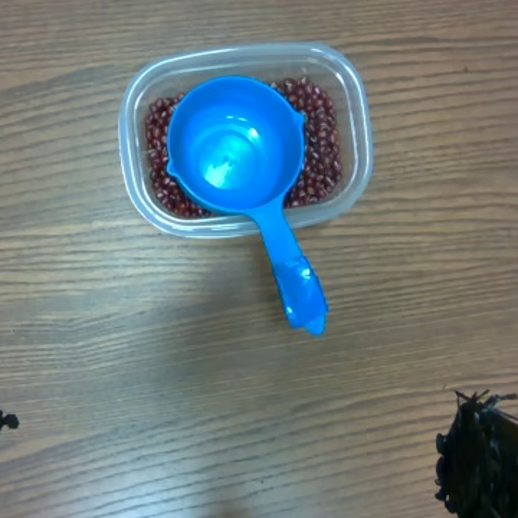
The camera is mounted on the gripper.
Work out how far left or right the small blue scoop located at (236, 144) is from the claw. Right by 0.7 cm.
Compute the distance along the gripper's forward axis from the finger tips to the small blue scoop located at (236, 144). Approx. 27.3 cm.
